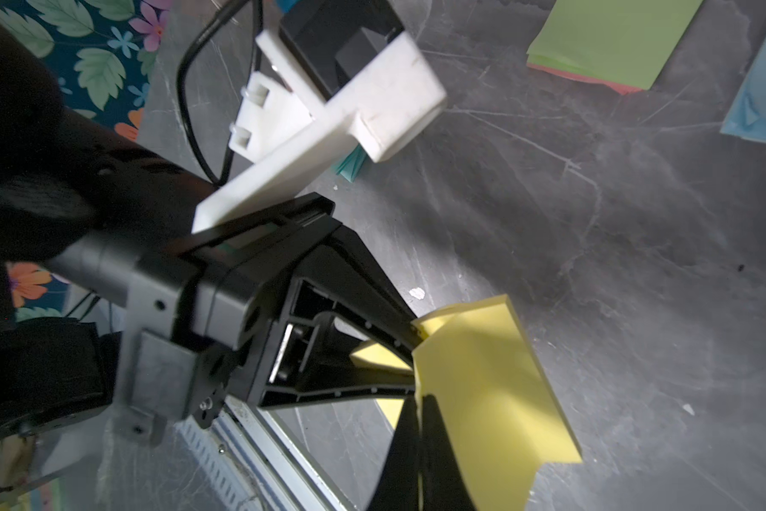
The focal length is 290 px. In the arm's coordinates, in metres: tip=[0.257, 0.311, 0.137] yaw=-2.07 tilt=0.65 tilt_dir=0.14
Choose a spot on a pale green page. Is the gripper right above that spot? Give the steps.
Pale green page: at (604, 39)
Going straight down, the gripper lands at: (485, 331)
Gap right in the image ~ 0.074 m
Gap up in the image ~ 0.173 m
Image right, in the arm's axes = (cos(yaw), sin(yaw)) = (cos(-2.07), sin(-2.07)) = (-0.479, -0.878)
Image up, in the arm's axes = (-sin(yaw), cos(yaw)) = (0.878, -0.479)
Move = gap right * image right + gap up * image up = 0.074 * (-0.479, -0.878) + 0.173 * (0.878, -0.479) = (0.116, -0.148) m
Goal = tip + move = (0.257, 0.311) + (0.116, -0.148) = (0.373, 0.163) m
Distance to move = sqrt(0.116**2 + (-0.148)**2) = 0.188 m
Lined up (within 0.02 m)? 0.188 >= 0.02, so no
